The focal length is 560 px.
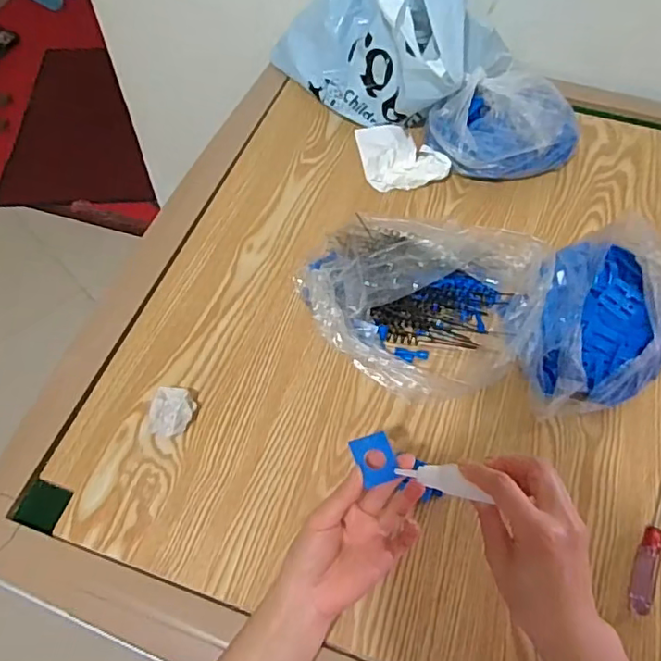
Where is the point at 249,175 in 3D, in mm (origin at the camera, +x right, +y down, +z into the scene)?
(-113, -217, 788)

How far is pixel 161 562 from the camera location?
1.699ft

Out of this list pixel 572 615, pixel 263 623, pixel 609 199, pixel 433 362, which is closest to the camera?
pixel 572 615

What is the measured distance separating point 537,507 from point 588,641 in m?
0.089

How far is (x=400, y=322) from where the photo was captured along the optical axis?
645mm

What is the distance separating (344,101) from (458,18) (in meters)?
0.205

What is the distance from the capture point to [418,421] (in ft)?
1.947

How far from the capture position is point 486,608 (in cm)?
50.1

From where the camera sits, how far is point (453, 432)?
1.932 ft

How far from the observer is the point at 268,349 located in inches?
25.11

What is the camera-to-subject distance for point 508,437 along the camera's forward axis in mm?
587

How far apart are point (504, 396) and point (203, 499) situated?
328 millimetres

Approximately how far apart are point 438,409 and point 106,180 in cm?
175.4

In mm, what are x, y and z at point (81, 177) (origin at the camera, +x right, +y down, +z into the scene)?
(-869, -536, 1970)

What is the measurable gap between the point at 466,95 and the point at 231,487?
1.860ft

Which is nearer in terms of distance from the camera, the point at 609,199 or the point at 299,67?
the point at 609,199

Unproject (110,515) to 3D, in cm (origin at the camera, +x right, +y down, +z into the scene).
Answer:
(-21.0, 17.6, 53.7)

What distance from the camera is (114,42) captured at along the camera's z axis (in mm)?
1158

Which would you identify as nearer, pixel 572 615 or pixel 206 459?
pixel 572 615

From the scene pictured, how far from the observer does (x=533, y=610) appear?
1.230 ft

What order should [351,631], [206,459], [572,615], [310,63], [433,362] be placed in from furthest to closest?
[310,63] > [433,362] > [206,459] > [351,631] > [572,615]

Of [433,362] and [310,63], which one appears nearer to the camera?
[433,362]

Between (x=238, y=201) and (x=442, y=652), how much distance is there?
1.881 ft
